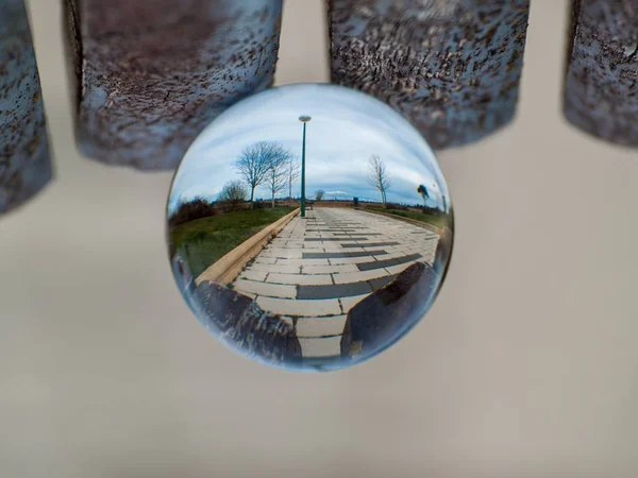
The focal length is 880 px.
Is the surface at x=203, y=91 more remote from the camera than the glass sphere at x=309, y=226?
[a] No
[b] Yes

b

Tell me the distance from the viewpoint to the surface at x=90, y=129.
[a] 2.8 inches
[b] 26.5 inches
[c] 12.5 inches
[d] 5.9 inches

c

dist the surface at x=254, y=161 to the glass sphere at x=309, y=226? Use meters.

0.023 meters

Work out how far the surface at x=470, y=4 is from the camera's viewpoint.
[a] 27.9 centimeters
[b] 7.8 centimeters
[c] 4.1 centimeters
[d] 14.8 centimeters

a

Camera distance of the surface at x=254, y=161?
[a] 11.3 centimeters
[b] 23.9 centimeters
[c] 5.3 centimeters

b

